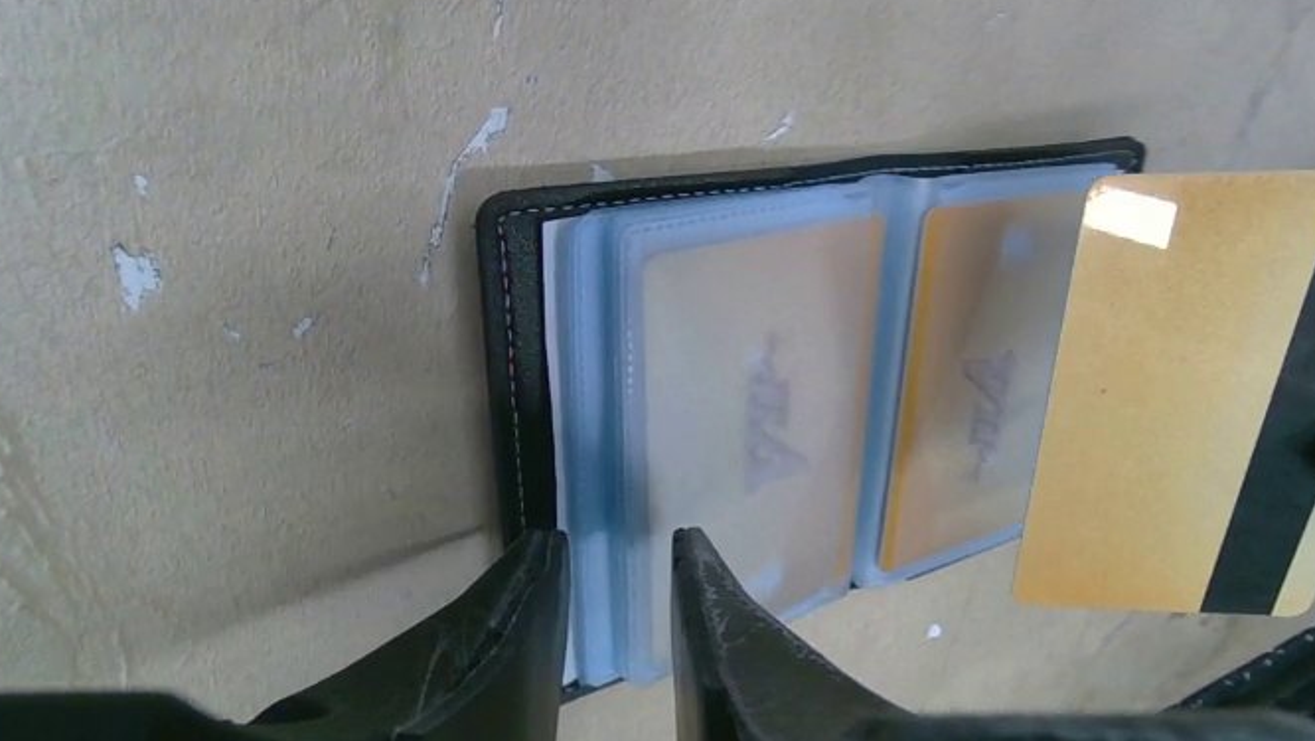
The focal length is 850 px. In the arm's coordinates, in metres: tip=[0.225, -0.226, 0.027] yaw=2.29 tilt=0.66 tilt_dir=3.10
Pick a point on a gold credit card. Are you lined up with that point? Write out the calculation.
Gold credit card: at (1262, 279)
Where the gripper would land if it went straight down: (598, 527)
Gap right in the picture ≈ 0.088 m
Gap up in the picture ≈ 0.049 m
Picture right, in the arm's axes = (cos(yaw), sin(yaw)) = (cos(2.29), sin(2.29)) = (-0.659, 0.752)
Picture up, in the arm's axes = (-sin(yaw), cos(yaw)) = (-0.752, -0.659)
Move = gap right × picture right + gap up × picture up = 0.088 × (-0.659, 0.752) + 0.049 × (-0.752, -0.659) = (-0.095, 0.034) m
Goal = tip + move = (0.225, -0.226) + (-0.095, 0.034) = (0.130, -0.192) m
Length of the move = √((-0.095)² + 0.034²) = 0.101 m
Lined up (within 0.02 m)? 0.101 ≥ 0.02, so no
